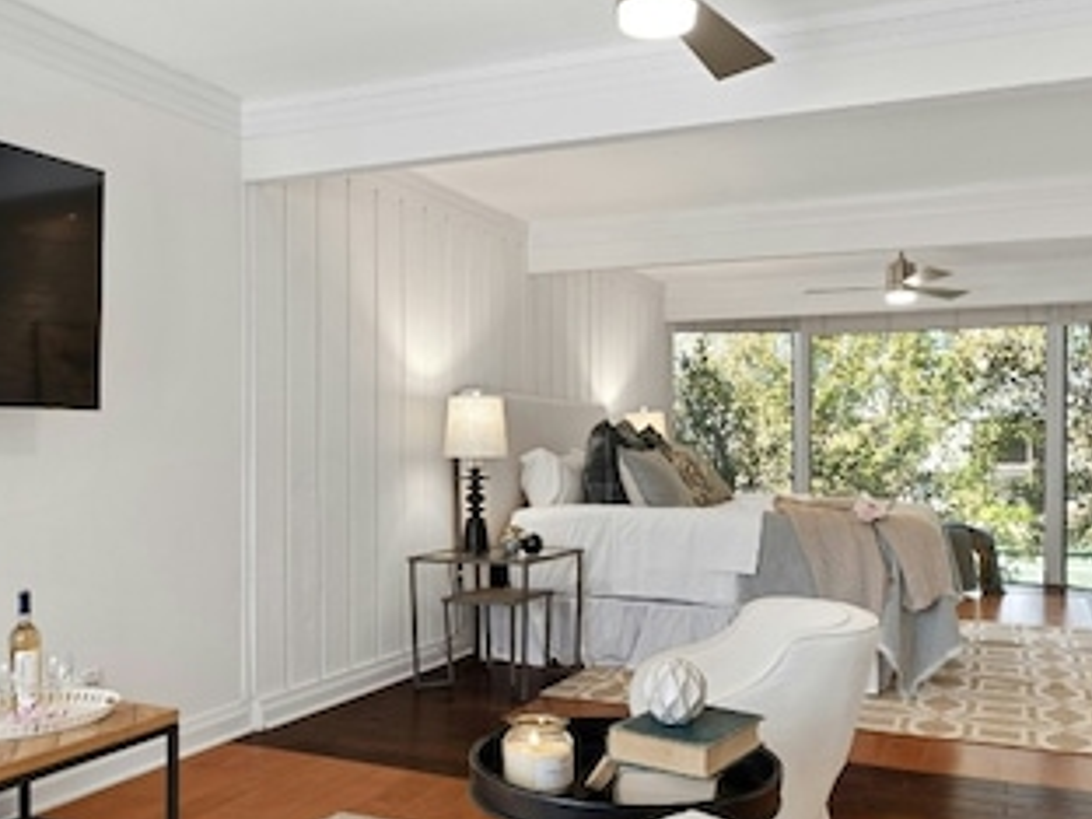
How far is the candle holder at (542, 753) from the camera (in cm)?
208.2
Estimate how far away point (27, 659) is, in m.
2.928
